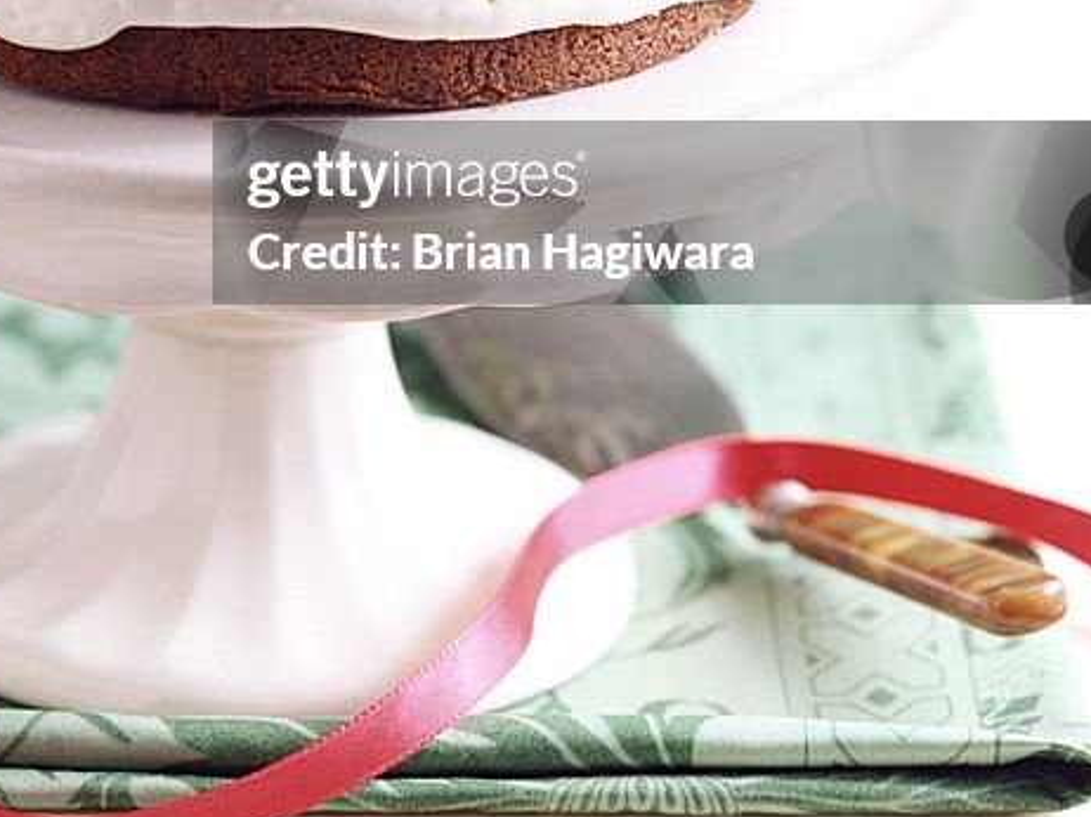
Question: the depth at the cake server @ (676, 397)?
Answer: I'd say 96.6cm.

